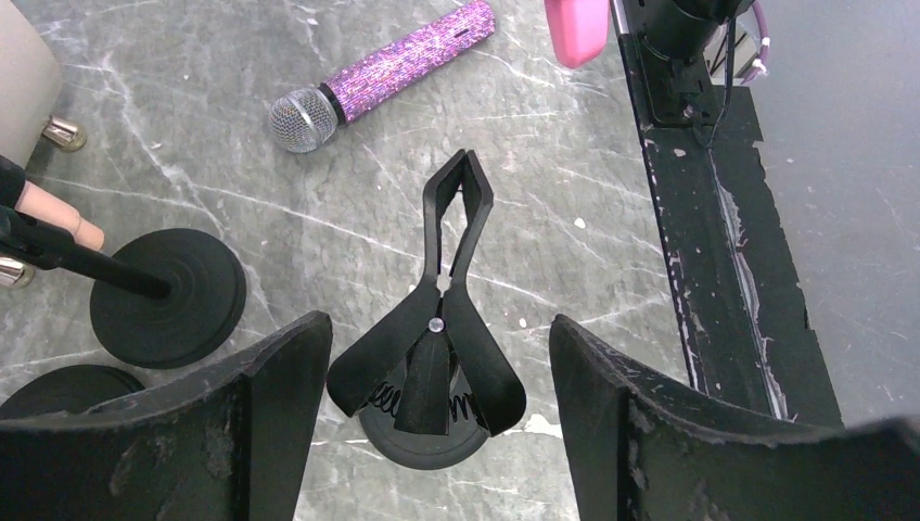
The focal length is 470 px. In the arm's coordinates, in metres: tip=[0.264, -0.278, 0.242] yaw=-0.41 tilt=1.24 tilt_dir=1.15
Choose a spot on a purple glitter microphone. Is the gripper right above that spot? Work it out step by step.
Purple glitter microphone: at (315, 109)
Where the gripper would land: (439, 318)
Offset right in the image ~ -0.109 m
Offset up in the image ~ 0.216 m
Image right, in the arm's axes = (cos(yaw), sin(yaw)) = (cos(-0.41), sin(-0.41)) = (0.917, -0.399)
Image up, in the arm's axes = (-sin(yaw), cos(yaw)) = (0.399, 0.917)
Move = offset right * image right + offset up * image up = -0.109 * (0.917, -0.399) + 0.216 * (0.399, 0.917) = (-0.014, 0.242) m
Target = tip + move = (0.264, -0.278) + (-0.014, 0.242) = (0.250, -0.036) m
Length of the move = sqrt((-0.014)**2 + 0.242**2) = 0.242 m
Lined up (within 0.02 m)? 0.242 >= 0.02, so no
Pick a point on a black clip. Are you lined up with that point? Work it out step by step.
Black clip: at (432, 333)
Where the gripper would land: (439, 318)
Offset right in the image ~ -0.002 m
Offset up in the image ~ -0.011 m
Image right, in the arm's axes = (cos(yaw), sin(yaw)) = (cos(-0.41), sin(-0.41)) = (0.917, -0.399)
Image up, in the arm's axes = (-sin(yaw), cos(yaw)) = (0.399, 0.917)
Move = offset right * image right + offset up * image up = -0.002 * (0.917, -0.399) + (-0.011) * (0.399, 0.917) = (-0.006, -0.009) m
Target = tip + move = (0.264, -0.278) + (-0.006, -0.009) = (0.258, -0.287) m
Length of the move = sqrt((-0.006)**2 + (-0.009)**2) = 0.011 m
Lined up (within 0.02 m)? 0.011 < 0.02, so yes
